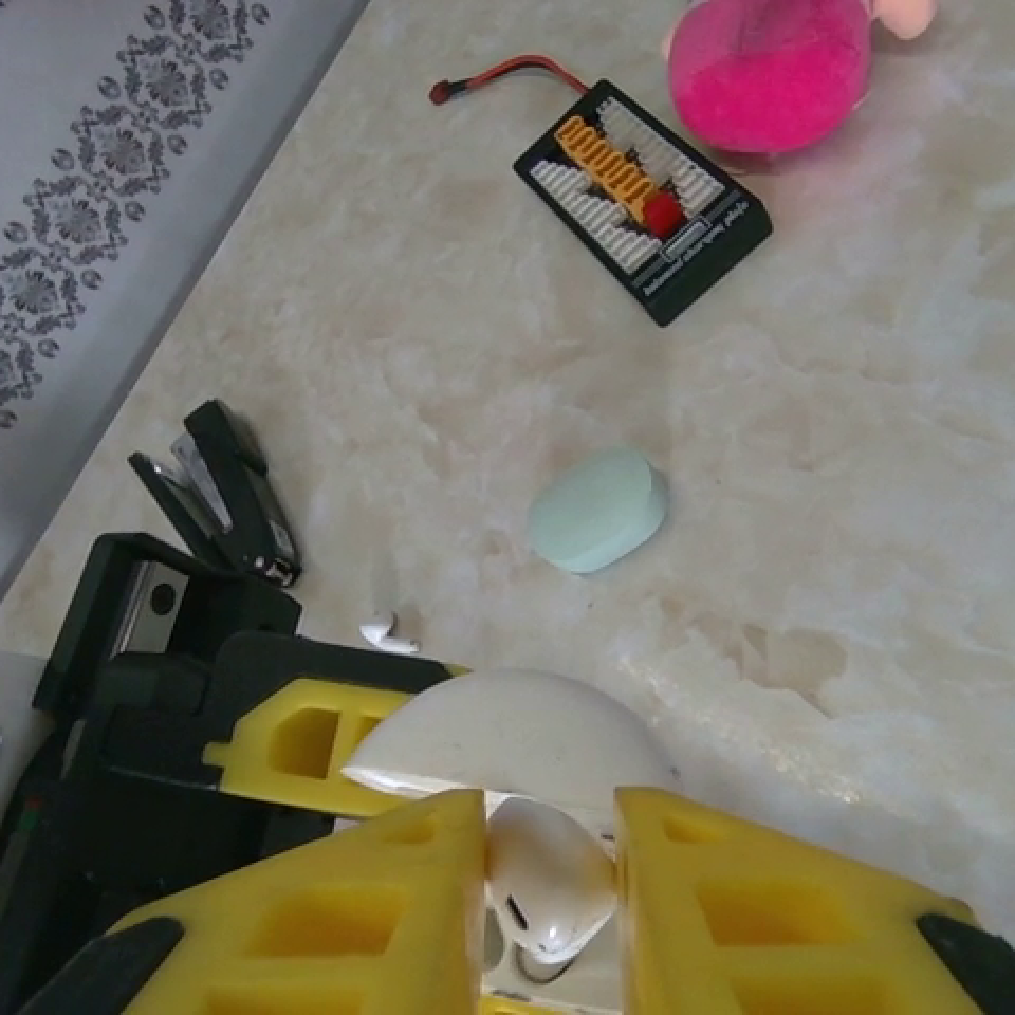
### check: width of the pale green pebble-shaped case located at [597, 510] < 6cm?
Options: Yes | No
Yes

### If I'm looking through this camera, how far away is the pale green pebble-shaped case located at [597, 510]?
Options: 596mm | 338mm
338mm

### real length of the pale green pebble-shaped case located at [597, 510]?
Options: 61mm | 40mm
61mm

